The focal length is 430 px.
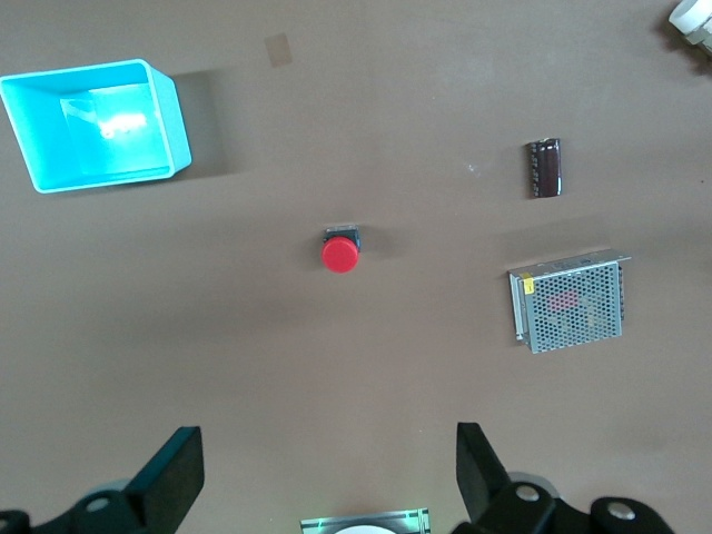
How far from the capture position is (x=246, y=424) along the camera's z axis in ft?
1.97

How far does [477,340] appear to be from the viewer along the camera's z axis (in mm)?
561

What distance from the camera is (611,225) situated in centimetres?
51.3

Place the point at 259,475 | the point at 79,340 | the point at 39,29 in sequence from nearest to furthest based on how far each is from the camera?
the point at 39,29 → the point at 79,340 → the point at 259,475

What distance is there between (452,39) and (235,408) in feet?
1.74

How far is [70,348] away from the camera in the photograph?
56.3cm

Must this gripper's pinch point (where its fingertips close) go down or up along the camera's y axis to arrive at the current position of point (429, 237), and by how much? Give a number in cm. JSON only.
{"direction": "up", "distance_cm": 10.3}

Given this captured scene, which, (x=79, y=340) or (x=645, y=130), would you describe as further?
(x=79, y=340)

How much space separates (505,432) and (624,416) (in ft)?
0.55

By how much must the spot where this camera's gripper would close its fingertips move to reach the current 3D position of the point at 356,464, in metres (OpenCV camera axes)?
(0.006, 0.218, 0.460)

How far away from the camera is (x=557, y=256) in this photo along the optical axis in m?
0.53

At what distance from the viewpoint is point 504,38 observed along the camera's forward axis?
1.475ft

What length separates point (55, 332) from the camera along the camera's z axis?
555 mm

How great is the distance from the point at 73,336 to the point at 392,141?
1.559 feet

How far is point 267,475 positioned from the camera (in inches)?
24.81

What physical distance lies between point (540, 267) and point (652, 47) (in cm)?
25.8

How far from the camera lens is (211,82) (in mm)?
463

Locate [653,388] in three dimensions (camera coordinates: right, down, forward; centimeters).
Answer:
(40.2, 16.0, 58.4)

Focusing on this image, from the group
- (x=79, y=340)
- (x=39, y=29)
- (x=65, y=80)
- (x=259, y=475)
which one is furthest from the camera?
(x=259, y=475)

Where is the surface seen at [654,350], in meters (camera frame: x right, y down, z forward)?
(0.391, 0.105, 0.565)

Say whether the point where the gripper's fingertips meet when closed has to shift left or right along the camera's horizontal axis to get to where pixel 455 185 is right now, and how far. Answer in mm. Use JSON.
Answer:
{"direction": "right", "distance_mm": 121}

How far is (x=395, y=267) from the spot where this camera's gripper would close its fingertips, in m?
0.38

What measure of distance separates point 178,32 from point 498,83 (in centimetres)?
34.4

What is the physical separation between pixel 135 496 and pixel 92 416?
59.5 centimetres

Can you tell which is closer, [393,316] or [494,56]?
[494,56]

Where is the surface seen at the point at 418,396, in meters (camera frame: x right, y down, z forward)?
(0.081, 0.170, 0.588)
